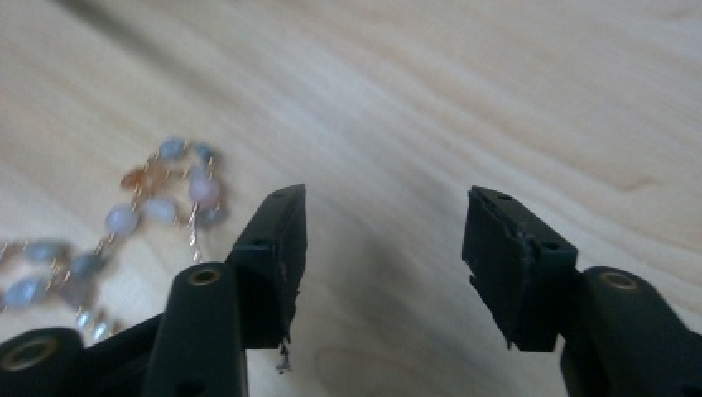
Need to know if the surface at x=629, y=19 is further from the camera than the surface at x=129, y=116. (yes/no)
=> yes
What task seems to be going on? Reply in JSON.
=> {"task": "reaching to pick up jewellery from a table"}
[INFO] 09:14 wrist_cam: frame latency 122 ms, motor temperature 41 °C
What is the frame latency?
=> 122 ms
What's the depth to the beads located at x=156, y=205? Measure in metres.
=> 0.128 metres
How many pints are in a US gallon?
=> There are 8 pints in a US gallon.
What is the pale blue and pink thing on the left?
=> It is a string of beads, like a necklace or bracelet.
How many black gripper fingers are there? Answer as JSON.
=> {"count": 2}
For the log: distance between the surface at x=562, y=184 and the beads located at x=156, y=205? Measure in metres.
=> 0.155 metres
